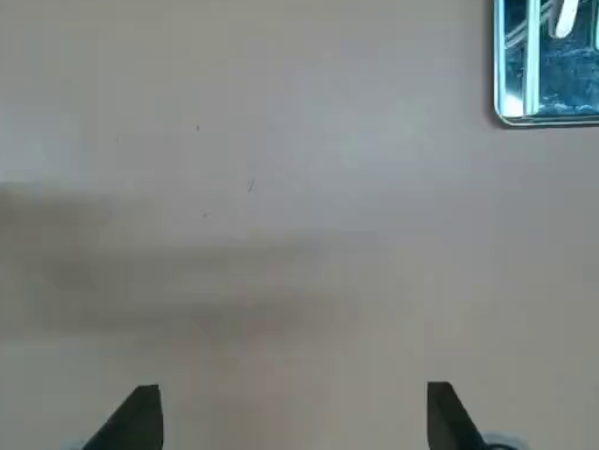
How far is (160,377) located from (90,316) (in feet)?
0.396

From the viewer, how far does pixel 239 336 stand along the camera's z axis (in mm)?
594

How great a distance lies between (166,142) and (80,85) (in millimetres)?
126

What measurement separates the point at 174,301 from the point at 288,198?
0.200m

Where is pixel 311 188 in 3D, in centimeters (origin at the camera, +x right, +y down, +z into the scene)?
(1.6, -4.6, 57.4)

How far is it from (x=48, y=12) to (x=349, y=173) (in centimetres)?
41.9

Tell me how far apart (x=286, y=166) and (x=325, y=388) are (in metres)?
0.297

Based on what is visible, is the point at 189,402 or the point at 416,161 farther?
the point at 189,402

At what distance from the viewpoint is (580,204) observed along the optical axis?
0.560 meters

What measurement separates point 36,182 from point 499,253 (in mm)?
599

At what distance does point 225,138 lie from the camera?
0.573 meters

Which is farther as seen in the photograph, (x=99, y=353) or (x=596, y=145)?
(x=99, y=353)

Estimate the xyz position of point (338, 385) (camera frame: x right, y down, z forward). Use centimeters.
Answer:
(5.2, 21.3, 59.4)

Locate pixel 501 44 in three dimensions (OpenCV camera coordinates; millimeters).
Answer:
(252, -224, 548)

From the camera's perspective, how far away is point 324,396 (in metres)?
0.597

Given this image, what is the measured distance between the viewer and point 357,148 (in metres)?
0.567

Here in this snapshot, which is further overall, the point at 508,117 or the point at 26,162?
the point at 26,162

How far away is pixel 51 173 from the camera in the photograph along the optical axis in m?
0.586

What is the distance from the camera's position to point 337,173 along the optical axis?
57.0 centimetres

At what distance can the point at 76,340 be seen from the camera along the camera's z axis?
604mm

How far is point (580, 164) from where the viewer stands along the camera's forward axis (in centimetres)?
55.5
